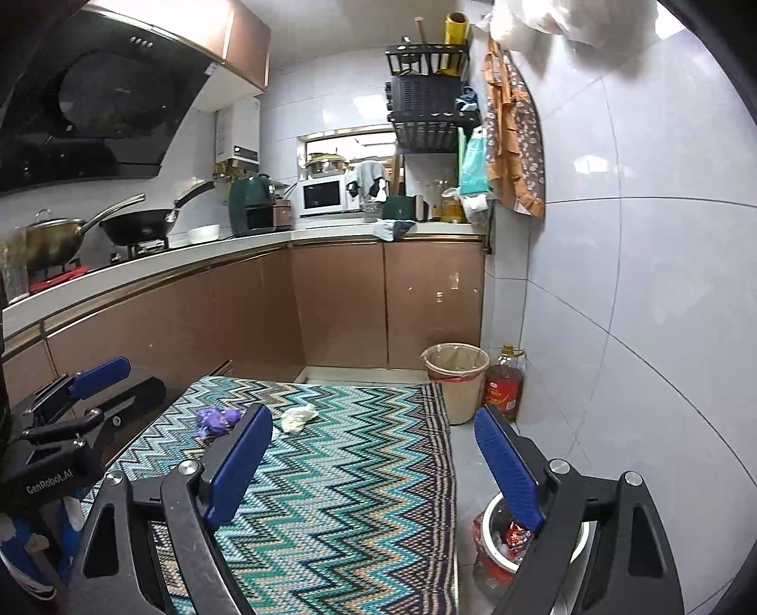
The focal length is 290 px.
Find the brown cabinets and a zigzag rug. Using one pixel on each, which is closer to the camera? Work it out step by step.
Brown cabinets: at (341, 308), depth ≈ 139.9 cm
Zigzag rug: at (341, 473), depth ≈ 39.6 cm
Comparison: 39.6 < 139.9
Answer: zigzag rug
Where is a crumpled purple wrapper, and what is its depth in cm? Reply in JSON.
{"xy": [215, 421], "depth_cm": 44.3}
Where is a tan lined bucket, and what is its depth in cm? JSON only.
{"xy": [455, 379], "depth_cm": 105.4}
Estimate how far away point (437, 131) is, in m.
1.157
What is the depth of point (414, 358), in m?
1.436
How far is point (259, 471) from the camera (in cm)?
39.1
